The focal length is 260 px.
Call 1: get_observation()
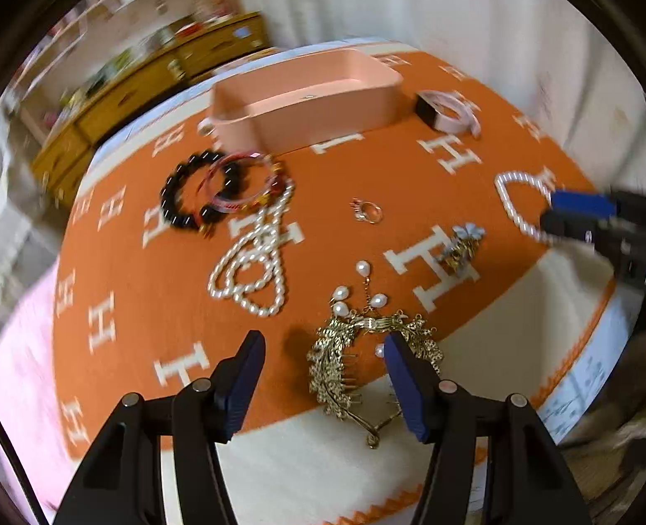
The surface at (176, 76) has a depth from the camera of 67 centimeters.
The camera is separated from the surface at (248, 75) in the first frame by 23 centimeters.
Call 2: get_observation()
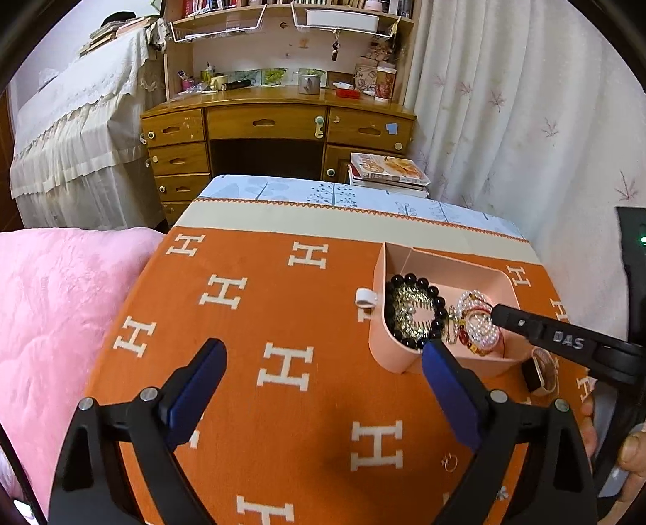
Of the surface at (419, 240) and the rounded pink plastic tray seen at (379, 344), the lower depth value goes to the rounded pink plastic tray seen at (379, 344).
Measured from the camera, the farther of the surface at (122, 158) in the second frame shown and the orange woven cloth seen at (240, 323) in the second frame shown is the surface at (122, 158) in the second frame shown.
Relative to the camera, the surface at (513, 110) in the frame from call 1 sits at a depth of 23 centimeters.
